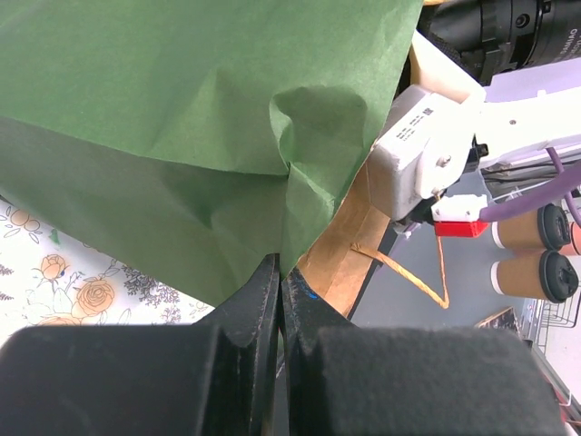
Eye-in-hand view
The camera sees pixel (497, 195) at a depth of 73.1 centimeters.
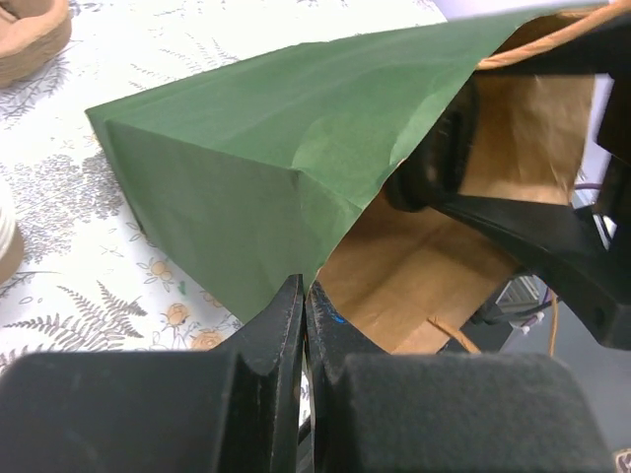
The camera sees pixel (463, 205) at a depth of 20.9 centimeters.
